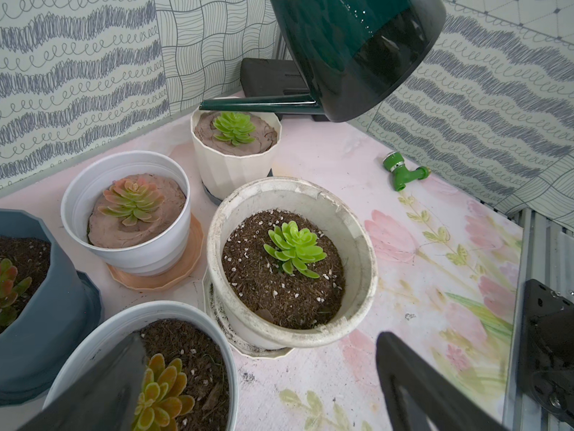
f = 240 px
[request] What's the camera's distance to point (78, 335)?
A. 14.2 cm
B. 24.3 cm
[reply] B
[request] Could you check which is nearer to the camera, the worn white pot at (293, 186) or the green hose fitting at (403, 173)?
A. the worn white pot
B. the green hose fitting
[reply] A
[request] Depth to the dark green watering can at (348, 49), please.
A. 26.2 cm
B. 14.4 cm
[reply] A
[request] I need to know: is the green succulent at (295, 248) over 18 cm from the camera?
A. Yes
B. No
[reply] A
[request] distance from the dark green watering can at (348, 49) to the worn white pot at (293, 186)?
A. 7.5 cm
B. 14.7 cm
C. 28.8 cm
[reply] B
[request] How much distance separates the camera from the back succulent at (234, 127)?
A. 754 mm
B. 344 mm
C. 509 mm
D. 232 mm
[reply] B
